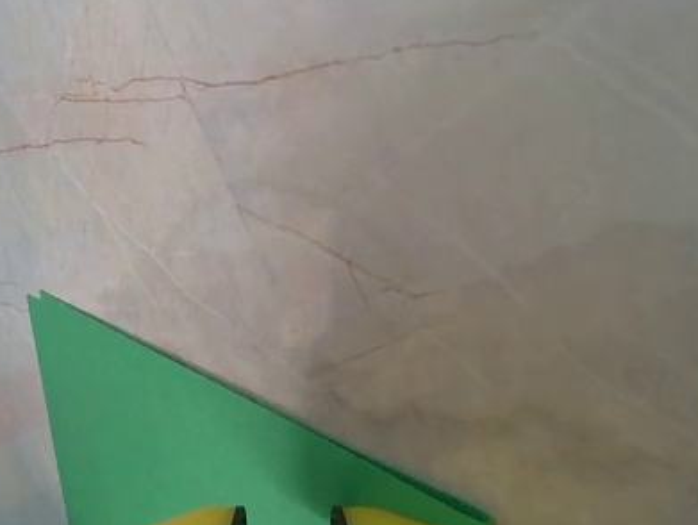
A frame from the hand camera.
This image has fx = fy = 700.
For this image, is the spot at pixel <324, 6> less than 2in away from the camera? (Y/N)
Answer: N
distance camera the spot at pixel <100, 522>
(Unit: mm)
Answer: About 141mm
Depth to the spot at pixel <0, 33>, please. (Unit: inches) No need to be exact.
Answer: About 4in
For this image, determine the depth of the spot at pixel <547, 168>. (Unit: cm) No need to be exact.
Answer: About 6cm
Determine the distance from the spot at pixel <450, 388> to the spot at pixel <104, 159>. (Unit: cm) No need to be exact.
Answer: About 6cm
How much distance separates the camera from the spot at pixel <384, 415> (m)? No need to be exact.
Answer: About 0.08m
